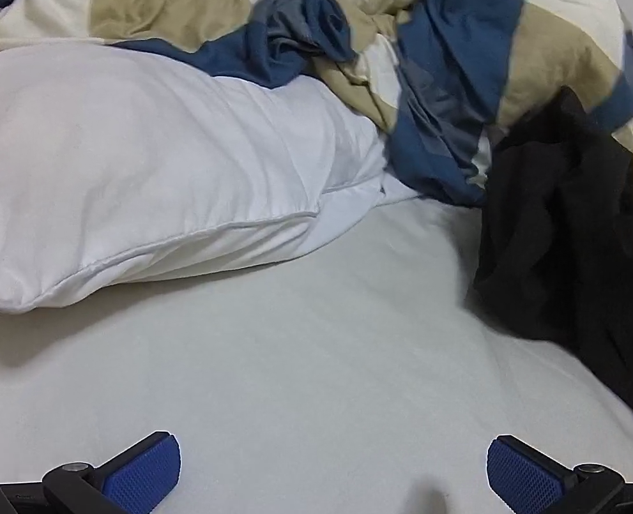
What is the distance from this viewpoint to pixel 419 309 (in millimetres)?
251

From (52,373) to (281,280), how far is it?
0.410 feet

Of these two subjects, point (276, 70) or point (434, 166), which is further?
point (434, 166)

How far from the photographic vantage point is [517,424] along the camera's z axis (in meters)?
0.193

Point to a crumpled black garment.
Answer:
(612, 276)

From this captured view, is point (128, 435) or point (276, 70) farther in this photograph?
point (276, 70)

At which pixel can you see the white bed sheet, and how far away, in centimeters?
(261, 367), 19.2 centimeters

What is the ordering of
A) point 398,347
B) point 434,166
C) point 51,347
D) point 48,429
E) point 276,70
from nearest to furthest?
point 48,429, point 51,347, point 398,347, point 276,70, point 434,166

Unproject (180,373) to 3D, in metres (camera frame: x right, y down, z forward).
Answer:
(-0.055, 0.046, 0.180)

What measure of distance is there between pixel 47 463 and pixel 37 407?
0.025m

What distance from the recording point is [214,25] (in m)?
0.282

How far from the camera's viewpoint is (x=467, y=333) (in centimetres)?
24.3

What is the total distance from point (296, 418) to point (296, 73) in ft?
0.768

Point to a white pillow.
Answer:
(103, 181)

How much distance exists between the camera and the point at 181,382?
177 millimetres

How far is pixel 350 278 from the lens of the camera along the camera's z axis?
0.262 metres

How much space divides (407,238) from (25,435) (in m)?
0.256

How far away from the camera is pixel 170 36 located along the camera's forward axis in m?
0.271

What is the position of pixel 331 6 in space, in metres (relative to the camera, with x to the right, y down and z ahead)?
(0.010, -0.190, 0.321)

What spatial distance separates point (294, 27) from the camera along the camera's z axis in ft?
0.982
